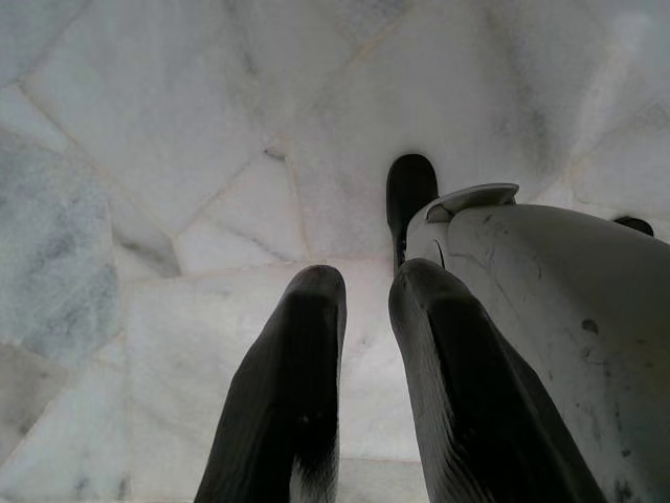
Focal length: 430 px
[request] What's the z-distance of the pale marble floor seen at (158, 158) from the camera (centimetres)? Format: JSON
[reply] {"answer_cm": 64.1}
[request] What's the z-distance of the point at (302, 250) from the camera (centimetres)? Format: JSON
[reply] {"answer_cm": 64.7}
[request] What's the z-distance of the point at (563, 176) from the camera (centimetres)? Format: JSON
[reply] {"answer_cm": 61.3}
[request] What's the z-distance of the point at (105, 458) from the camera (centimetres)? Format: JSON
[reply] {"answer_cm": 73.3}
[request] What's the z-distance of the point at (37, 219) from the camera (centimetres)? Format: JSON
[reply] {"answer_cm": 67.3}
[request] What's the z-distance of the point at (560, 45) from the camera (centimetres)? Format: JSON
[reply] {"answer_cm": 59.0}
